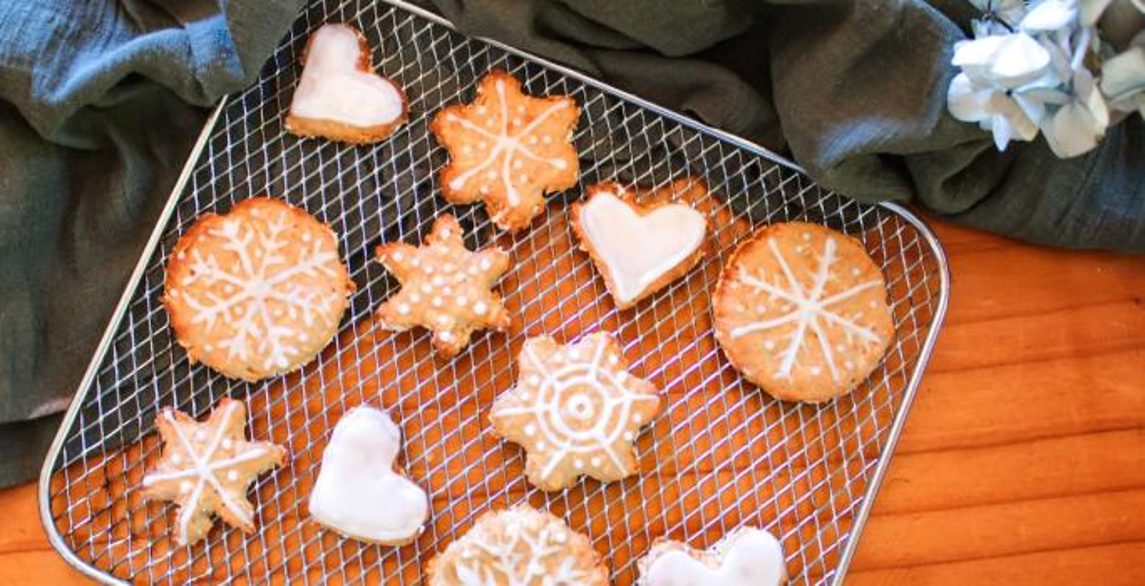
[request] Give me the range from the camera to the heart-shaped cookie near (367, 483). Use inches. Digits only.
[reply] 25.3
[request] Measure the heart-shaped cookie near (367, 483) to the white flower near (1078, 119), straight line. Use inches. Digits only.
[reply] 10.6
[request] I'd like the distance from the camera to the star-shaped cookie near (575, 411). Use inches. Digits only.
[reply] 25.6
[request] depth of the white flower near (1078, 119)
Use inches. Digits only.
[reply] 23.2
